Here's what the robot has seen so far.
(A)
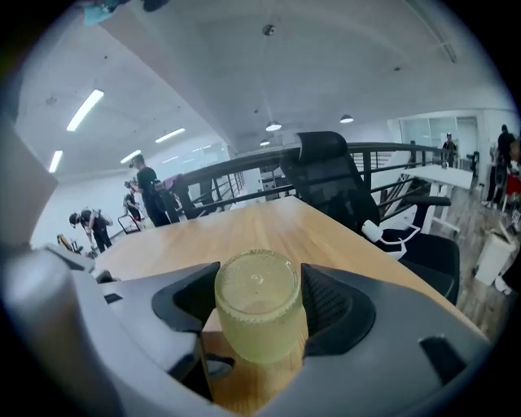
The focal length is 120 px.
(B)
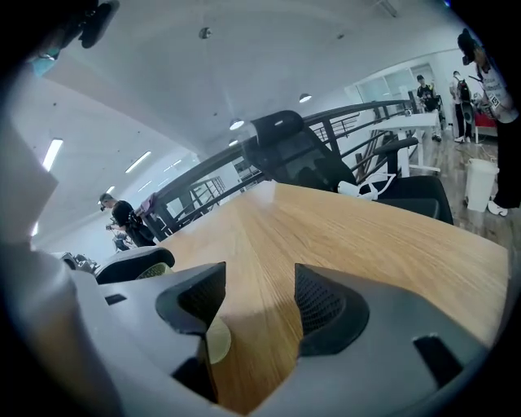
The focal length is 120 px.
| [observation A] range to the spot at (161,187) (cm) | 72.4 |
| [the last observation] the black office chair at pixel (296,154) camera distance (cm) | 66.3 |
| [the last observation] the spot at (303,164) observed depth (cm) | 64.4 |
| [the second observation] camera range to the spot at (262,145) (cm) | 61.4 |
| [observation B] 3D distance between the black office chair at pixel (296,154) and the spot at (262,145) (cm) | 20.5 |
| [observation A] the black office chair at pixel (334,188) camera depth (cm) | 60.9 |
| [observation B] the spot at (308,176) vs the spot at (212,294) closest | spot at (212,294) |
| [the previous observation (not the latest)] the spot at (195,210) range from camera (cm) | 83.7 |
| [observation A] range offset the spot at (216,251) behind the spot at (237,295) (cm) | 26.3 |
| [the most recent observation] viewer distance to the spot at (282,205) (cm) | 33.2 |
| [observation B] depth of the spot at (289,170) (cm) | 61.9 |
